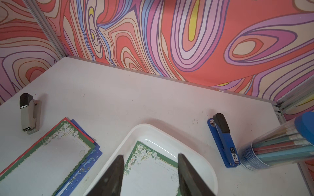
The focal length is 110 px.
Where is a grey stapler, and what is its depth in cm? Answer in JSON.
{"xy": [30, 113], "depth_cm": 40.0}
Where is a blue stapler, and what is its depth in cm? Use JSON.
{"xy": [224, 141], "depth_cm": 34.9}
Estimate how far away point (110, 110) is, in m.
0.456
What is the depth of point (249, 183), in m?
0.316
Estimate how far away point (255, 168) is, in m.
0.313
